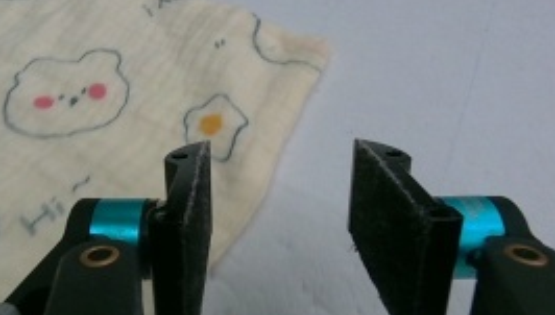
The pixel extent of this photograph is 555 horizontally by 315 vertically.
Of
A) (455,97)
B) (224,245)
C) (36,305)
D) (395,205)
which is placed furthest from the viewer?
(455,97)

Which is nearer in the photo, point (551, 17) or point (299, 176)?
point (299, 176)

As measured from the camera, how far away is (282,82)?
0.659 feet

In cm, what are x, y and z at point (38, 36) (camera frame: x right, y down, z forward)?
(-11.5, -5.9, 20.9)

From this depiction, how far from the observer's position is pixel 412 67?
8.31 inches

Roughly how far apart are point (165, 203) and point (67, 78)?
144 mm

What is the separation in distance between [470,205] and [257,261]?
0.085 meters

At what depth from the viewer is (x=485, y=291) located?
71 millimetres

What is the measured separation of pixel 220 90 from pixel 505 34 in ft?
0.463

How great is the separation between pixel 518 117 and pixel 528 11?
76 millimetres

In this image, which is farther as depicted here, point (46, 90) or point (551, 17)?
point (551, 17)

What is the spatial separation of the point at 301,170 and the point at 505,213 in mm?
98

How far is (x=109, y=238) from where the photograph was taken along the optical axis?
74 mm

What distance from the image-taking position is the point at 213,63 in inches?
8.06

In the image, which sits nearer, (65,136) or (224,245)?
(224,245)

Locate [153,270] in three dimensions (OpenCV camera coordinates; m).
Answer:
(-0.021, 0.019, 0.074)

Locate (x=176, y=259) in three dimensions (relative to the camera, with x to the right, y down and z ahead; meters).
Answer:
(-0.017, 0.017, 0.073)

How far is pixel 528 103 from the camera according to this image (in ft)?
0.665

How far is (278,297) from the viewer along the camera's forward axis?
0.145 meters

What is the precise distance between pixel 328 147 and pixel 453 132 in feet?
0.170

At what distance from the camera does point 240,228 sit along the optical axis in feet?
0.520

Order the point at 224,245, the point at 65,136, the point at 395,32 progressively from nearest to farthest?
the point at 224,245 → the point at 65,136 → the point at 395,32

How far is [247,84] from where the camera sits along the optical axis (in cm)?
19.9
